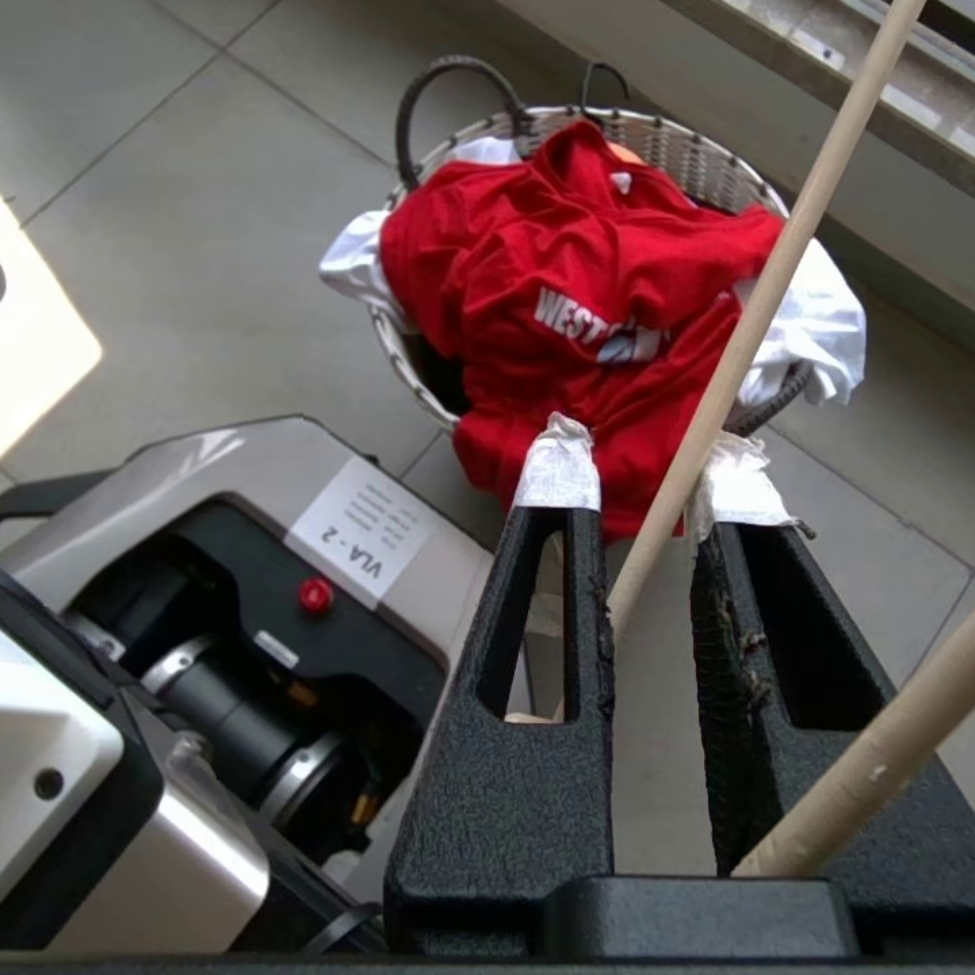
> Is the white label near (x=367, y=526) narrow enough for the fingers, given they open to 220 mm?
a. Yes
b. No
a
> To bring the white label near (x=367, y=526) to the laundry basket near (x=710, y=174), should the robot move it toward the left or the right side of the image?
a. left
b. right
b
> To get the laundry basket near (x=710, y=174) to the white label near (x=367, y=526), which way does it have to go in the frame: down or up?
a. up
b. down
b
